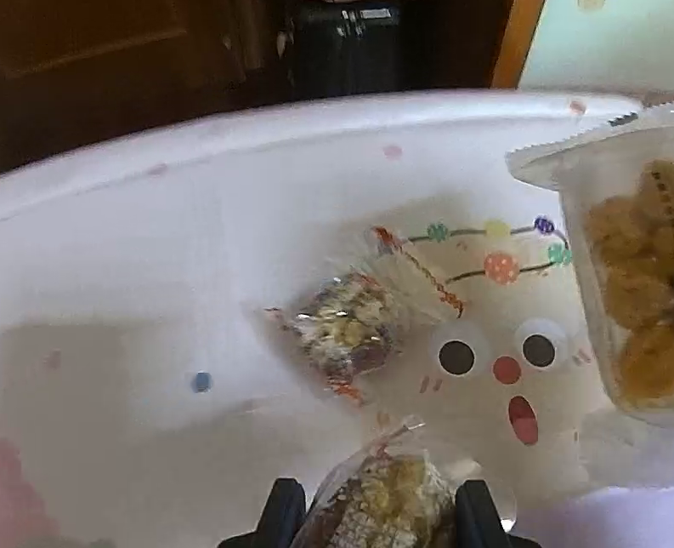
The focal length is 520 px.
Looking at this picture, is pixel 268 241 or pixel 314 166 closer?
pixel 268 241

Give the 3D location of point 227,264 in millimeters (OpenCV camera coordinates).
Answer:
(-60, -6, 283)

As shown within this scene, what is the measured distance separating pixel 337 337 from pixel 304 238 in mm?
80

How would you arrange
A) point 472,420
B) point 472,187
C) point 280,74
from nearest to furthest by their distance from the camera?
point 472,420, point 472,187, point 280,74

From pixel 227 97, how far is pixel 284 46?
0.315m

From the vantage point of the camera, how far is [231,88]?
134.1 cm

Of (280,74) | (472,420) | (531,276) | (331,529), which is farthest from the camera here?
(280,74)

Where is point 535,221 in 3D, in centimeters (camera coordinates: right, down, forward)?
(11.7, -3.4, 29.6)

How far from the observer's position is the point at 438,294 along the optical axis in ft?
0.849

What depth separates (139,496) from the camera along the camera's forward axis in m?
0.221

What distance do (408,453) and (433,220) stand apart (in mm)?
201

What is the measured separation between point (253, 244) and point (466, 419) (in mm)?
147

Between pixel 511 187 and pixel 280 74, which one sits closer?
pixel 511 187

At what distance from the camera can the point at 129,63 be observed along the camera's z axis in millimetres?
1228

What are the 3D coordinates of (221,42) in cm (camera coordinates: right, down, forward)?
(-29.9, -60.5, 123.9)

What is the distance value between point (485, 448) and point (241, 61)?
1293 mm

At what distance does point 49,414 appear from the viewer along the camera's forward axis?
24.1cm

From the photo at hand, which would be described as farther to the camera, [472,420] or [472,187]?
[472,187]

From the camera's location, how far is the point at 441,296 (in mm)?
259

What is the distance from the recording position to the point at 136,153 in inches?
12.99

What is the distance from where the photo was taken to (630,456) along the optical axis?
0.457ft

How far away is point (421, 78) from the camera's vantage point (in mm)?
1009

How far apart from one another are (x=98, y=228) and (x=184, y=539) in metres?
0.190
